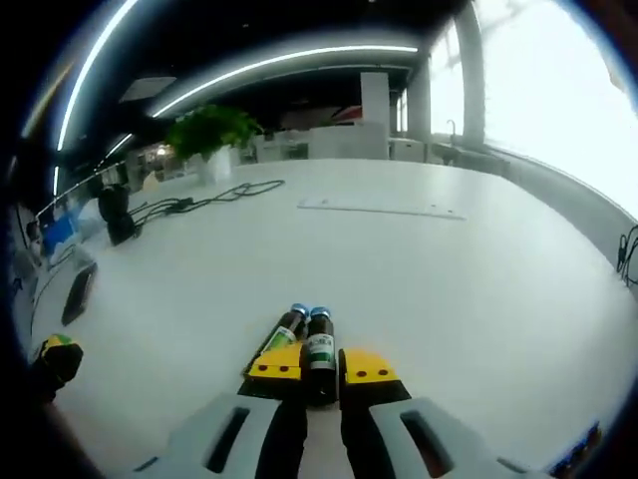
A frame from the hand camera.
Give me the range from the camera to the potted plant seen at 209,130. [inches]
Estimated at 21.8 inches.
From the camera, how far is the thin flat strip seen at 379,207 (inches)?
14.1 inches from the camera.
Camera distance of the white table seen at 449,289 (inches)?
About 6.9 inches from the camera.
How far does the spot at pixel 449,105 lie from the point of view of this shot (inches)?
89.5 inches, roughly.
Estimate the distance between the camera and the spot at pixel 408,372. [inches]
The depth is 4.4 inches.
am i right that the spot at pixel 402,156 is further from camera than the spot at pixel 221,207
yes
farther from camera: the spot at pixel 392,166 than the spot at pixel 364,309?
yes
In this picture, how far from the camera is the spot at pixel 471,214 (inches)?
It's about 12.9 inches away.
